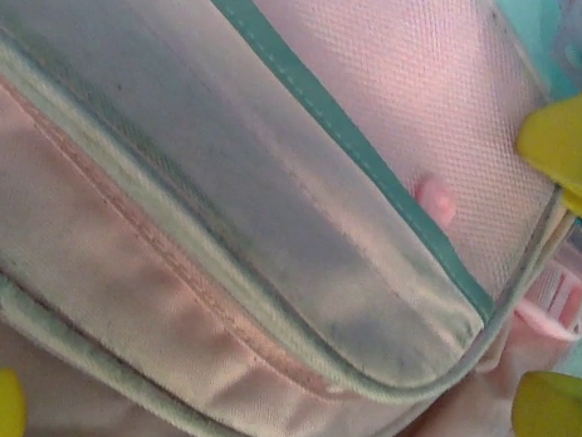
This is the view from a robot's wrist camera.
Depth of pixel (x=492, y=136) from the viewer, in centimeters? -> 17
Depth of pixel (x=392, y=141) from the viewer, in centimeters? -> 15
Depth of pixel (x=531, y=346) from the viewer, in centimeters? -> 21
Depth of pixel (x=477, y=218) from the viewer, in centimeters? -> 16
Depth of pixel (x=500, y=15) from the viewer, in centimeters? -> 19
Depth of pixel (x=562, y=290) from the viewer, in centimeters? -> 22
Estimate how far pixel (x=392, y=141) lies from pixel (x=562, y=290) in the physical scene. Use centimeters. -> 12
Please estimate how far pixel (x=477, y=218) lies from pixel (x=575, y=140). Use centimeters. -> 4
